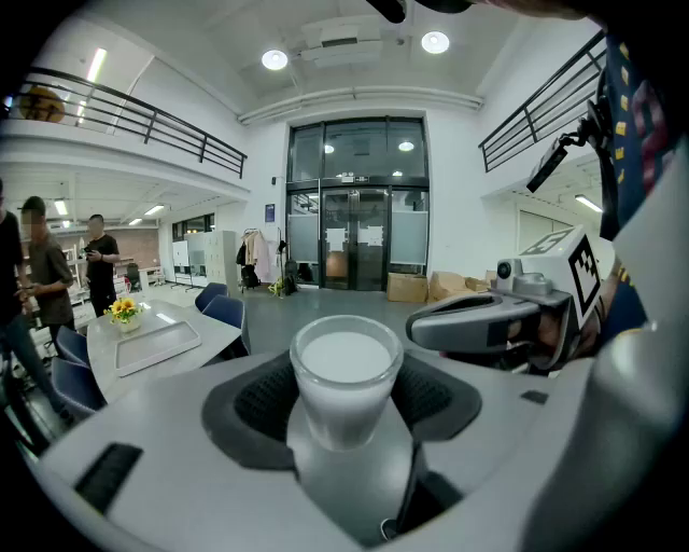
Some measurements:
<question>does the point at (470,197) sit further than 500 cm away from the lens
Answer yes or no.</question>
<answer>no</answer>
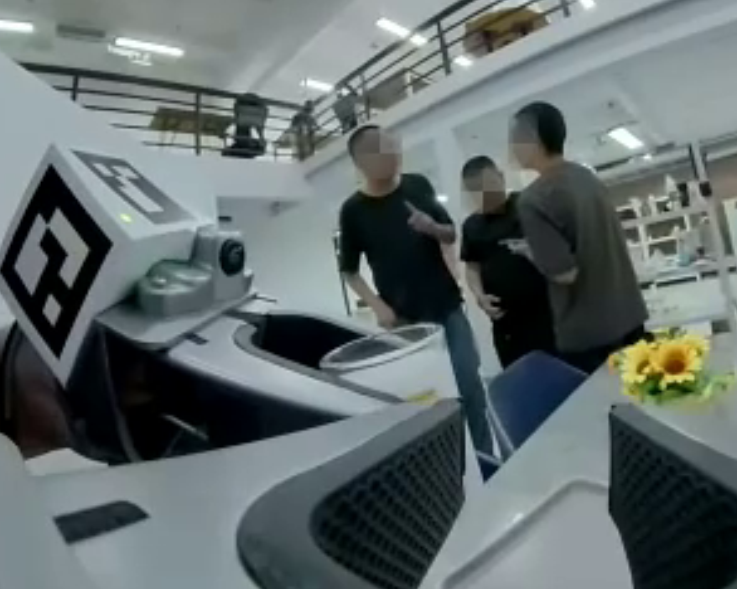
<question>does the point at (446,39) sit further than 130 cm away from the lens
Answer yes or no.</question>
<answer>yes</answer>
